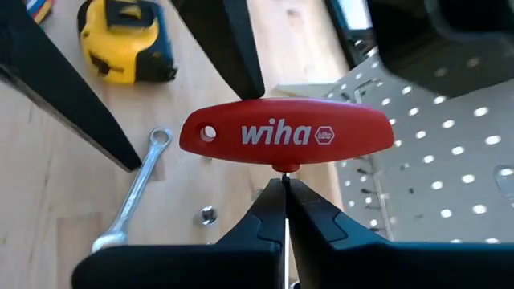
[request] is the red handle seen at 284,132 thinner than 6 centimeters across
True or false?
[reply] True
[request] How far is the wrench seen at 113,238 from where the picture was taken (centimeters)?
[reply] 21.6 centimeters
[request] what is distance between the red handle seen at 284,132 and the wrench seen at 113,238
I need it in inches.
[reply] 7.9 inches
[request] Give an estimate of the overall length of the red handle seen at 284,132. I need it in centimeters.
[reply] 7.6 centimeters
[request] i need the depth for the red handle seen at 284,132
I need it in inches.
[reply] 3.5 inches
